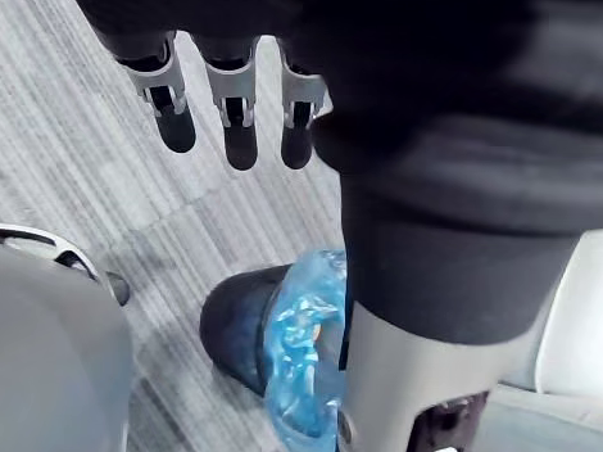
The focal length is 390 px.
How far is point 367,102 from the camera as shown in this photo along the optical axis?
0.180 feet

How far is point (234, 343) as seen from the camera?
512mm

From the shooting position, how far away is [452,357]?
2.50 inches

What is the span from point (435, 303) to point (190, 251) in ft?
1.93

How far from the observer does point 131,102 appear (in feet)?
1.92

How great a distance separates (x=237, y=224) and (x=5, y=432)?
1.720ft

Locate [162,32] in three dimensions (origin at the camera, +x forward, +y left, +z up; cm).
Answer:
(8.3, 3.0, 4.2)

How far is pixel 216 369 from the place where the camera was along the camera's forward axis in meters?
0.62

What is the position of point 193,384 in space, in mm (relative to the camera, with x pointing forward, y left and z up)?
(601, 167, -243)

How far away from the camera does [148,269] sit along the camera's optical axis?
581 mm

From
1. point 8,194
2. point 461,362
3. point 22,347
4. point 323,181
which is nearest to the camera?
point 461,362

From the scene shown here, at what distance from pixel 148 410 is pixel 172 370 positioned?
0.06 metres

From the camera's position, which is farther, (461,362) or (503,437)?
(503,437)

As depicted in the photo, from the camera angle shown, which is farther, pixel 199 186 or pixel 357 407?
pixel 199 186

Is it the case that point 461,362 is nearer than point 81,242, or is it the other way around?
point 461,362

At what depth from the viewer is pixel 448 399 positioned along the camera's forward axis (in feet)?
0.23

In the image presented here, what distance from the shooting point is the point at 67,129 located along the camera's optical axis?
0.54 meters

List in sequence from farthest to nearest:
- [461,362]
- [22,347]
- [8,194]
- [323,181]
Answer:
[323,181], [8,194], [22,347], [461,362]

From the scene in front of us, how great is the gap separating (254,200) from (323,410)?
382mm

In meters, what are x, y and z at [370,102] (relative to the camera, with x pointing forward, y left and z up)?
(0.054, -0.010, 0.018)

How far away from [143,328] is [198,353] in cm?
9.4

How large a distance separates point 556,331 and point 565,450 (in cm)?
15.5

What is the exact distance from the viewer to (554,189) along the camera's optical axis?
0.05 m
